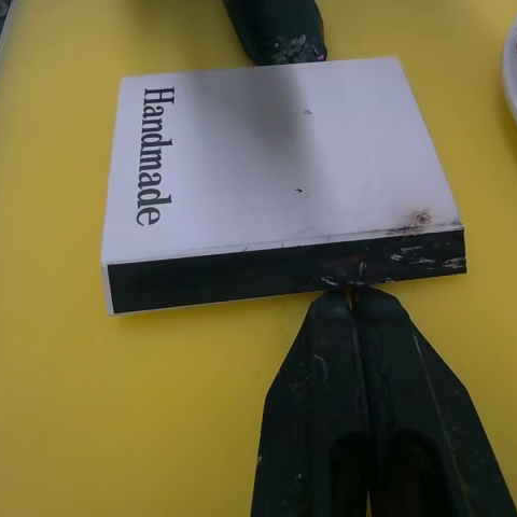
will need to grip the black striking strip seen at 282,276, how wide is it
1.1 cm
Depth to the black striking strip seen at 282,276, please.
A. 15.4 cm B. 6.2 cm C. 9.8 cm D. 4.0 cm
C. 9.8 cm
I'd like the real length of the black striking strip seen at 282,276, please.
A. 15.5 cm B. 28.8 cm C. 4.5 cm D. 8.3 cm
D. 8.3 cm
